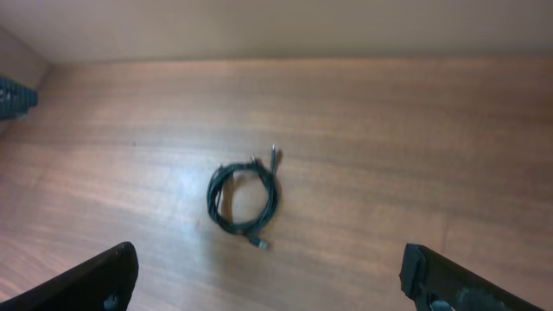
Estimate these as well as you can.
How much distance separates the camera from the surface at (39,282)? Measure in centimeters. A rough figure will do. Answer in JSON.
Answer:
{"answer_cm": 54}
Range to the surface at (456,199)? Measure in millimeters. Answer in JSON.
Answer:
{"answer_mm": 393}
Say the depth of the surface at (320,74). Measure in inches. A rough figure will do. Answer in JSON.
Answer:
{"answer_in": 22}
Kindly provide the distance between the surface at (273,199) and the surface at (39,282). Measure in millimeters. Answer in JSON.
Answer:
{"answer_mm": 493}
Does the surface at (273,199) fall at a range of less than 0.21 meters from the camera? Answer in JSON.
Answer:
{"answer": false}
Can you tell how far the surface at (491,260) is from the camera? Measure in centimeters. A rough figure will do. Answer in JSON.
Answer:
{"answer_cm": 35}
